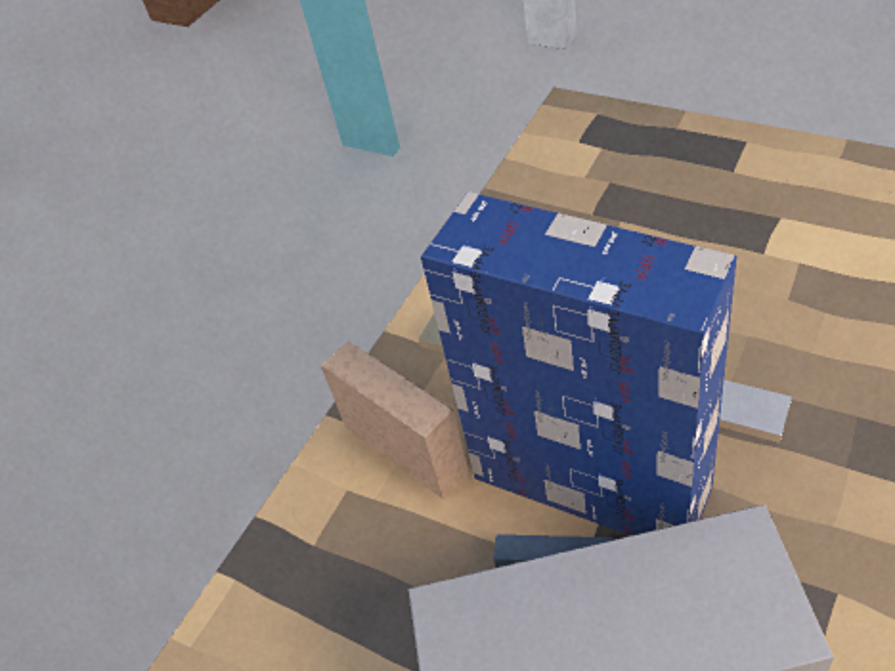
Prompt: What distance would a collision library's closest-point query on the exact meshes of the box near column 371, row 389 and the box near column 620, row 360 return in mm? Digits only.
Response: 5

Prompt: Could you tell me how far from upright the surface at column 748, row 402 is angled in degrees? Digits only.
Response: 90

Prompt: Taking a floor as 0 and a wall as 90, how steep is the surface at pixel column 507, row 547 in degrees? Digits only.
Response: 0

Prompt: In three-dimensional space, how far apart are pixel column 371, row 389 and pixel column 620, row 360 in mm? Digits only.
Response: 172

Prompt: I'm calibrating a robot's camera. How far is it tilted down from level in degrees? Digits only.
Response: 48

